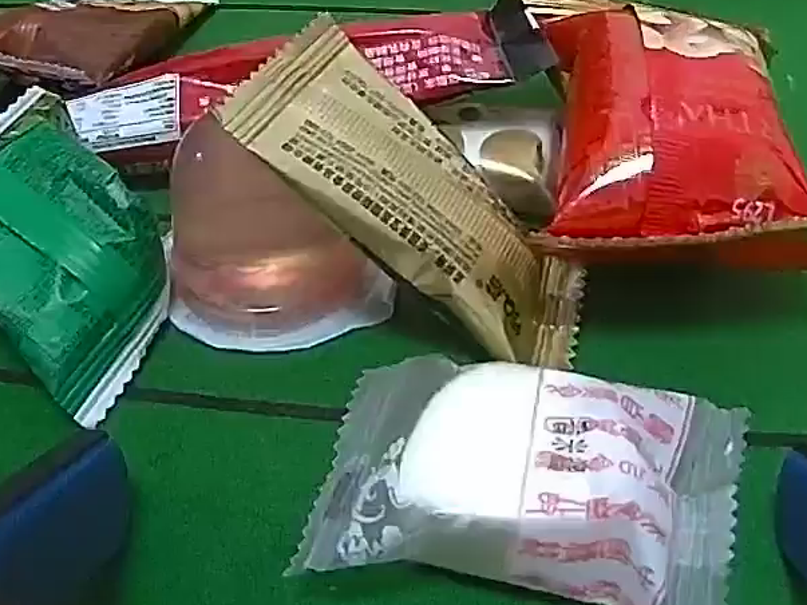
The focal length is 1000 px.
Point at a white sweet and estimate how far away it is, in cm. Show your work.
Position in the image: (465, 461)
Edges: (412, 430), (534, 445)
Size in the image = sqrt((534 - 412)^2 + (445 - 430)^2) = 123 px
True size: about 1.8 cm
Distance = focal length * true size / size in the image = 1000 * 1.8 / 123 = 14.6 cm
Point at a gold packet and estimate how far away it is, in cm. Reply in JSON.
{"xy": [316, 110], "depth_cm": 17.7}
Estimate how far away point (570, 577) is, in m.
0.136
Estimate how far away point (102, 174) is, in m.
0.181
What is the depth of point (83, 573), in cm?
11.8
